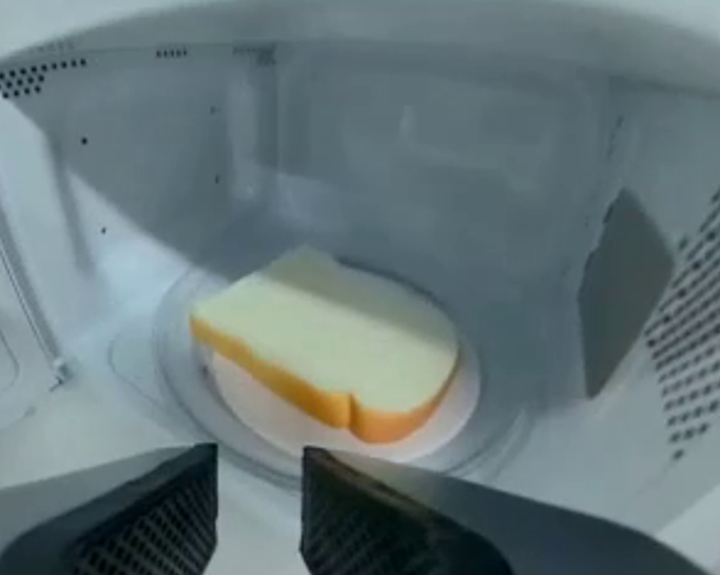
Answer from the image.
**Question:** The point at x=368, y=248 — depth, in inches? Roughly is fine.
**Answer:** 13

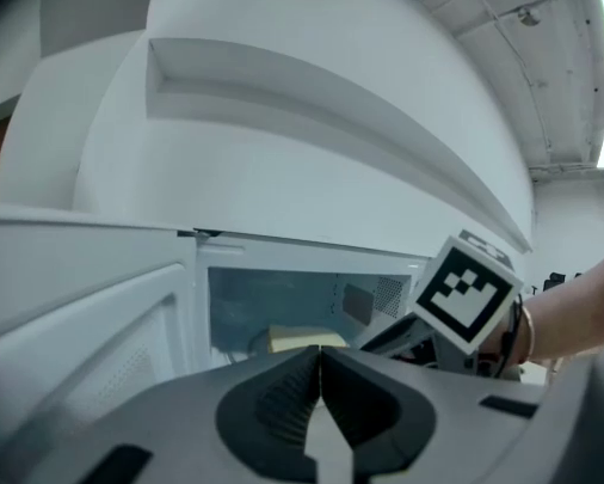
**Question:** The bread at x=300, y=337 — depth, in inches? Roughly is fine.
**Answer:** 11

